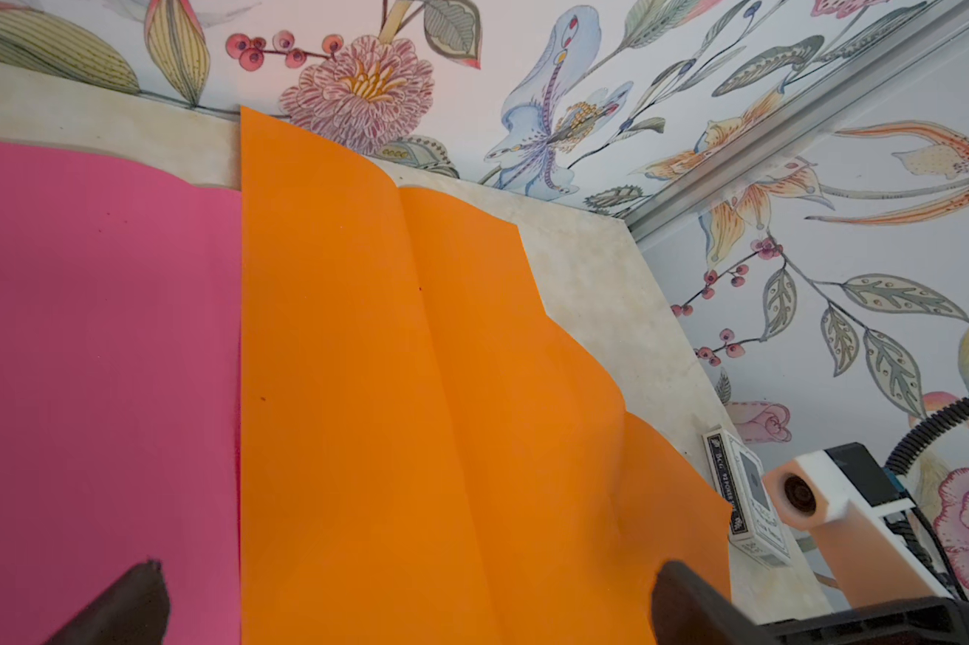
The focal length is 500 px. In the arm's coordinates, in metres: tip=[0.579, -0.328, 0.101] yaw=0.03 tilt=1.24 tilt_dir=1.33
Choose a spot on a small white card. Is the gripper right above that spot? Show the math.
Small white card: pixel (745, 494)
Where the gripper would land: (238, 642)
Error right in the image ~ 0.391 m
Error up in the image ~ 0.121 m
Image right, in the arm's axes = (cos(yaw), sin(yaw)) = (cos(0.03), sin(0.03)) = (1.000, 0.030)
Image up, in the arm's axes = (-sin(yaw), cos(yaw)) = (-0.030, 1.000)
Move = error right * image right + error up * image up = 0.391 * (1.000, 0.030) + 0.121 * (-0.030, 1.000) = (0.387, 0.133) m
Target = tip + move = (0.579, -0.328) + (0.387, 0.133) = (0.966, -0.195) m
Distance to move = sqrt(0.387**2 + 0.133**2) = 0.409 m
Lined up (within 0.02 m)? 0.409 >= 0.02, so no
